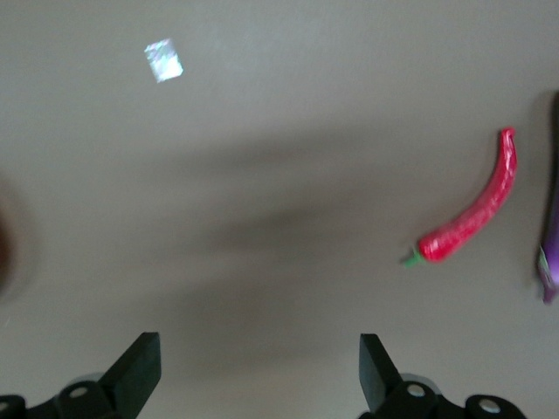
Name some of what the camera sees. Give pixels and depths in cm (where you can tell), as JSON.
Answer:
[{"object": "eggplant", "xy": [550, 253]}, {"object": "chili", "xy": [472, 214], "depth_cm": 36.2}]

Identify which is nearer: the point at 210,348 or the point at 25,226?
the point at 25,226

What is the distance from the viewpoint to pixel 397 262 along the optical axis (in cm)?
39.5

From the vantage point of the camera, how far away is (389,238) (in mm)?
384

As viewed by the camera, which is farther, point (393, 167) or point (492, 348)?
point (492, 348)

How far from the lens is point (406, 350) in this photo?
441mm

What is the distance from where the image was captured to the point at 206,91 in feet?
1.053

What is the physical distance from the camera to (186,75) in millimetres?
315

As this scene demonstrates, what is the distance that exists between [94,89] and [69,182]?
3.86 inches

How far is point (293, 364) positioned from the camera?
43.9 cm

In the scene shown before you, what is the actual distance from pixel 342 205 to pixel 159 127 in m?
0.204

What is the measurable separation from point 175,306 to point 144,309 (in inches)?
1.43

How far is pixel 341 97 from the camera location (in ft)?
1.080

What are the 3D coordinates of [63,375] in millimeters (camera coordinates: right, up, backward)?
(-278, -207, -427)

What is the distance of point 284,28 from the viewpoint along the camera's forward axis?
0.306 m

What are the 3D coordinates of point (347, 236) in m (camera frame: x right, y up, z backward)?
(0.073, -0.026, -0.380)

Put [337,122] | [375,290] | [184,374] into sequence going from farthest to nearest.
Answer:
[184,374] → [375,290] → [337,122]

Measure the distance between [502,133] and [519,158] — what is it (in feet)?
0.132
